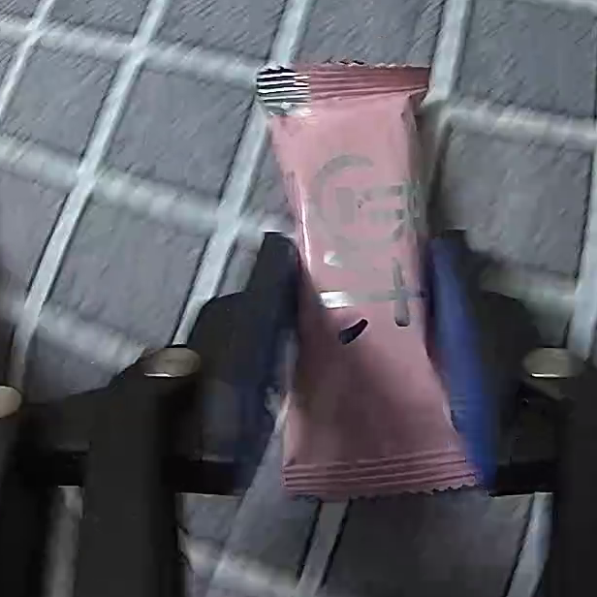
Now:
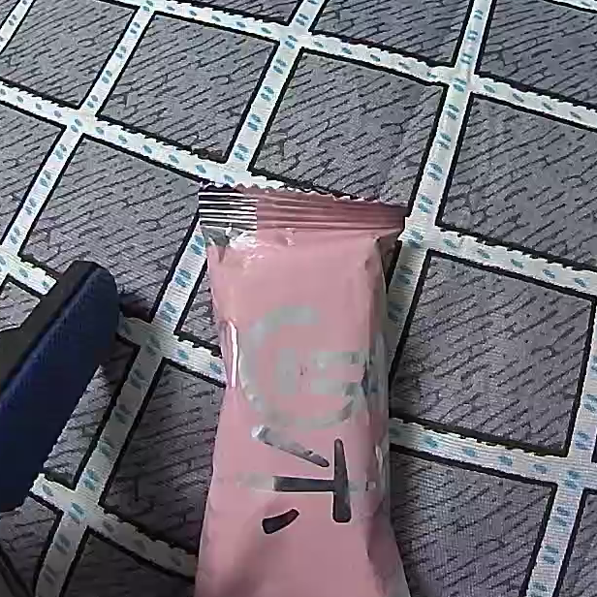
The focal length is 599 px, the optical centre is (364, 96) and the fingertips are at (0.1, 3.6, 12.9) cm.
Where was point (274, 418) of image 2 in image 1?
[340, 245]
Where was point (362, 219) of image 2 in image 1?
[395, 83]
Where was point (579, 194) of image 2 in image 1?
[572, 60]
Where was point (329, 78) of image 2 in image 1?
out of view
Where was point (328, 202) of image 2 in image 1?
[366, 70]
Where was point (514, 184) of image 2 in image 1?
[515, 57]
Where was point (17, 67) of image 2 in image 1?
[73, 13]
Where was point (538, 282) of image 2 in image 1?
[544, 133]
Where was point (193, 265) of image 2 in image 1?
[252, 150]
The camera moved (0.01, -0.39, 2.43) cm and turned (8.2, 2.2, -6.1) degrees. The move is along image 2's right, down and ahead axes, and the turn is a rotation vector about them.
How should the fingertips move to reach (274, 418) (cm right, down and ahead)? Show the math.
Same point in image 1: (340, 245)
Lens distortion: too large to triangulate
Estimated depth ≈ 8.7 cm
Right of the camera ≈ -1.5 cm
Down from the camera ≈ 5.2 cm
Offset = (right, down, depth) - fingertips = (-1.5, 5.2, 8.7) - (0.1, 3.6, 12.9) = (-1.6, 1.6, -4.2) cm
Is that point where the fingertips would close? maybe
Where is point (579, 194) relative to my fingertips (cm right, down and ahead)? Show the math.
Same point in image 1: (572, 60)
Lens distortion: noticeable, but triangulation still works here
Without the rotation = (572, 60) rotated by (-8.2, -2.2, 6.1) degrees = (545, 167)
Disparity in x = 545 - 579 = -34 px
Pixels from centre = 545 - 364 = 181 px
Depth = (focal length × move right - pixels from centre × move ahead) / disparity = (599 × 0.01 - 181 × 2.43) / (-34) = (5.99 - 439.83) / (-34) = -433.84 / (-34) = 12.8 cm
Right of the camera ≈ 4.8 cm
Down from the camera ≈ 2.2 cm
Offset = (right, down, depth) - fingertips = (4.8, 2.2, 12.8) - (0.1, 3.6, 12.9) = (4.7, -1.4, -0.1) cm
Is that point where the fingertips would close? maybe
